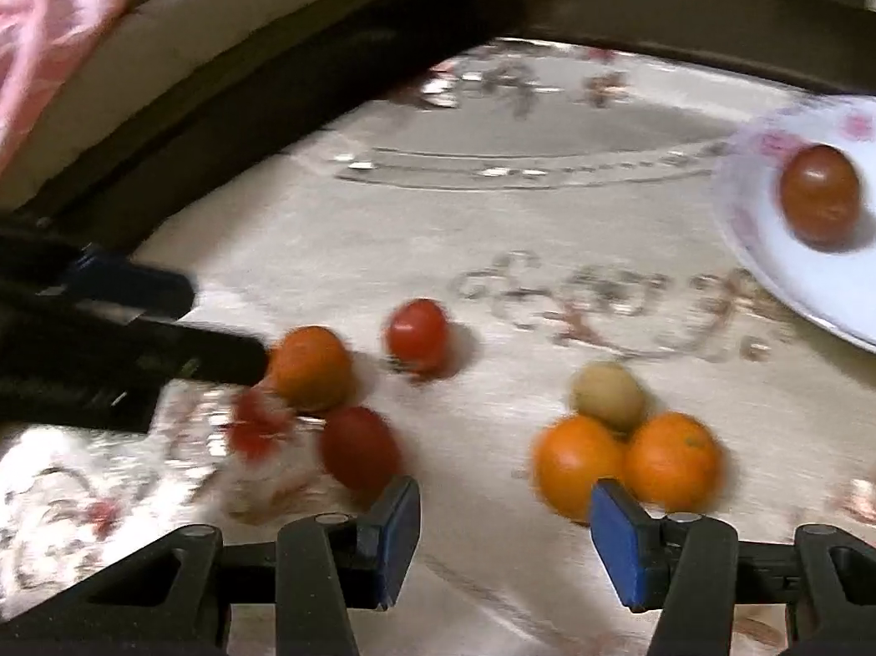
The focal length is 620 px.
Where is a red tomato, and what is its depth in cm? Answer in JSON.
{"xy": [418, 327], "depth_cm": 23.3}
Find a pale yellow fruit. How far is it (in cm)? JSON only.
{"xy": [604, 391], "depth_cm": 20.1}
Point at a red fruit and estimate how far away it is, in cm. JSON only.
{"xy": [358, 447], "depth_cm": 20.4}
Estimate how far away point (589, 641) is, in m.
0.168
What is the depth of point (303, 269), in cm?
30.1
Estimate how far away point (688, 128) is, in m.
0.322
